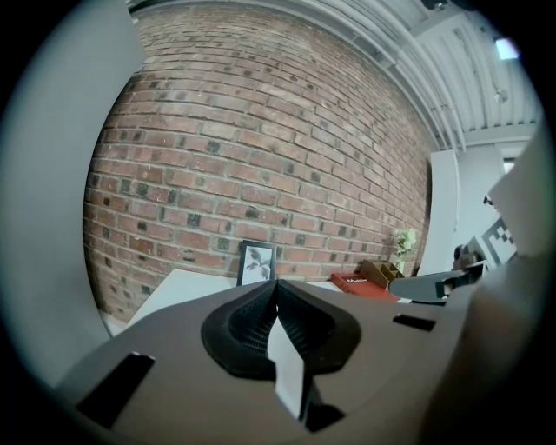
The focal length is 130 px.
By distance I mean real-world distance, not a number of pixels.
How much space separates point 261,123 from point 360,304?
496 millimetres

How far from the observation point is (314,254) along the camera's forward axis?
48.3cm

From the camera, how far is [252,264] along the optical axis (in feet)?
1.225

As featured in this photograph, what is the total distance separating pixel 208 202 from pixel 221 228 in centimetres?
8.6

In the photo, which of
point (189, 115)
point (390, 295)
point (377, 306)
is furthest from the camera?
point (390, 295)

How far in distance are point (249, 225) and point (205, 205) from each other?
0.147 meters

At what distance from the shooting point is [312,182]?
44.9 cm

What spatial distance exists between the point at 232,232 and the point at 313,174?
0.340 m

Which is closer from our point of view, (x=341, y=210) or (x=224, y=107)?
(x=224, y=107)

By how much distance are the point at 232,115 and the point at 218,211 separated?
31.8 centimetres

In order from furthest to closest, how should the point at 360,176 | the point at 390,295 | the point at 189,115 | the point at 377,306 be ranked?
the point at 360,176 → the point at 390,295 → the point at 189,115 → the point at 377,306

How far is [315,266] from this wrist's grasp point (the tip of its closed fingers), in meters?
0.427

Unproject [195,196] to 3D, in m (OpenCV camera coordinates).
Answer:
(-0.239, -0.069, 0.349)

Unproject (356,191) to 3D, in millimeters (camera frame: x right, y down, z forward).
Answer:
(350, -125, 516)

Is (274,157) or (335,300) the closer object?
(335,300)

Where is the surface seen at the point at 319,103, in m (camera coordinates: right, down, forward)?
(0.177, -0.484, 0.425)

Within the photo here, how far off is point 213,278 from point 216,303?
36.3cm

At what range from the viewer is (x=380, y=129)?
0.548 metres

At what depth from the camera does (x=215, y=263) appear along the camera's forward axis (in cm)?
38.3

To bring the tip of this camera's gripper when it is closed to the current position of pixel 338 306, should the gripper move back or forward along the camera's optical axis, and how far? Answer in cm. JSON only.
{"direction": "back", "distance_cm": 4.6}

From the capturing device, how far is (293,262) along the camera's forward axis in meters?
0.459

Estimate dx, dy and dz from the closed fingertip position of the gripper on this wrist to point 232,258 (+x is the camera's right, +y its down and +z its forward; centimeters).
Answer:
(-14.9, 7.0, 28.7)

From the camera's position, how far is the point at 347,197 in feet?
1.648

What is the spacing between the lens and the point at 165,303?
203 millimetres

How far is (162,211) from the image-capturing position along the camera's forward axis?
322mm

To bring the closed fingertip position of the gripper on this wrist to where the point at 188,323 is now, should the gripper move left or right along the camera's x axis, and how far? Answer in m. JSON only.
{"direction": "left", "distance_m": 0.049}
